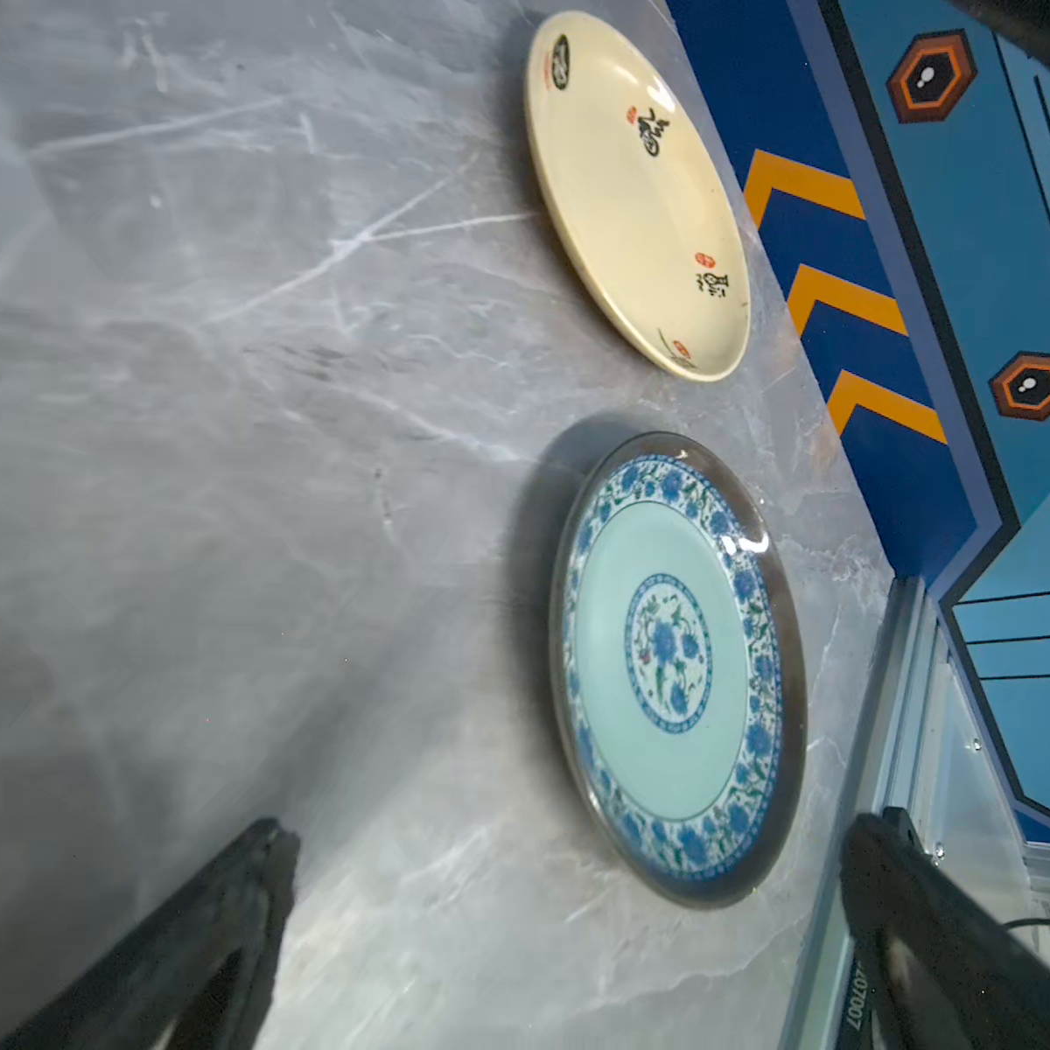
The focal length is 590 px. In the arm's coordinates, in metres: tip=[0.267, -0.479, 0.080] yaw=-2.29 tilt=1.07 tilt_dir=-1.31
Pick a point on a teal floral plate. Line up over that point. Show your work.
Teal floral plate: at (674, 636)
Where the gripper would land: (374, 825)
Offset right in the image ≈ 0.117 m
Offset up in the image ≈ 0.052 m
Image right, in the arm's axes = (cos(yaw), sin(yaw)) = (cos(-2.29), sin(-2.29)) = (-0.659, -0.752)
Image up, in the arm's axes = (-sin(yaw), cos(yaw)) = (0.752, -0.659)
Move = offset right · image right + offset up · image up = 0.117 · (-0.659, -0.752) + 0.052 · (0.752, -0.659) = (-0.038, -0.122) m
Goal = tip + move = (0.267, -0.479) + (-0.038, -0.122) = (0.229, -0.601) m
Distance to move = √((-0.038)² + (-0.122)²) = 0.128 m
Lined up before the move (within 0.02 m)? 0.128 ≥ 0.02, so no
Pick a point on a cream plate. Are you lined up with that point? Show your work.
Cream plate: at (633, 191)
Where the gripper would land: (374, 825)
Offset right in the image ≈ 0.096 m
Offset up in the image ≈ 0.242 m
Image right, in the arm's axes = (cos(yaw), sin(yaw)) = (cos(-2.29), sin(-2.29)) = (-0.659, -0.752)
Image up, in the arm's axes = (-sin(yaw), cos(yaw)) = (0.752, -0.659)
Move = offset right · image right + offset up · image up = 0.096 · (-0.659, -0.752) + 0.242 · (0.752, -0.659) = (0.119, -0.232) m
Goal = tip + move = (0.267, -0.479) + (0.119, -0.232) = (0.386, -0.711) m
Distance to move = √(0.119² + (-0.232)²) = 0.261 m
Lined up (within 0.02 m)? 0.261 ≥ 0.02, so no
